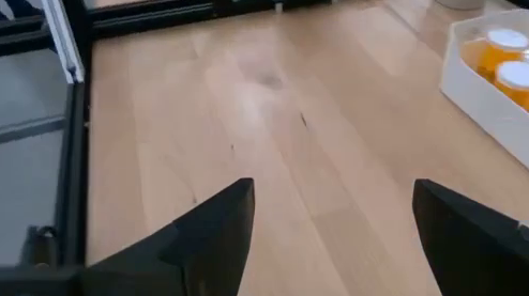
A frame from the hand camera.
fingertips to the white cap seen at [518, 75] = 335 mm.
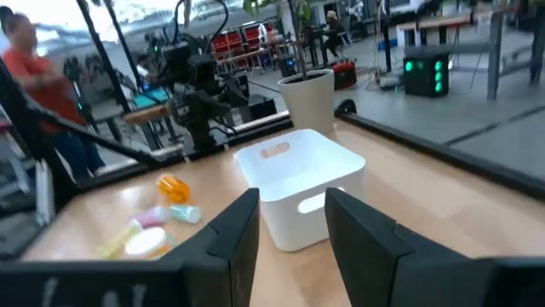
fingertips to the white bin seen at [298, 163] = 398 mm.
